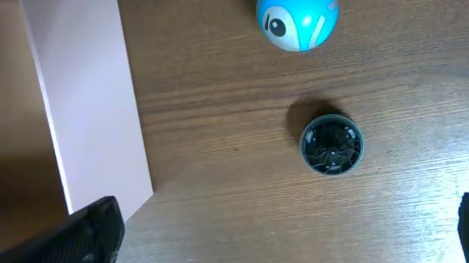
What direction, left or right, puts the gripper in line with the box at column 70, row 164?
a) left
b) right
a)
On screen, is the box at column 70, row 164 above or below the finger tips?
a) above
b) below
a)
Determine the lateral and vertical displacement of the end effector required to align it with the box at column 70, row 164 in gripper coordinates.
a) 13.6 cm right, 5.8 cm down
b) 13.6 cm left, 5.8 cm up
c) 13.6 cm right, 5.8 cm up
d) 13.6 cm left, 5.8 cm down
d)
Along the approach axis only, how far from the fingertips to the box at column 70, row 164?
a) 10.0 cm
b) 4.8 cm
a)
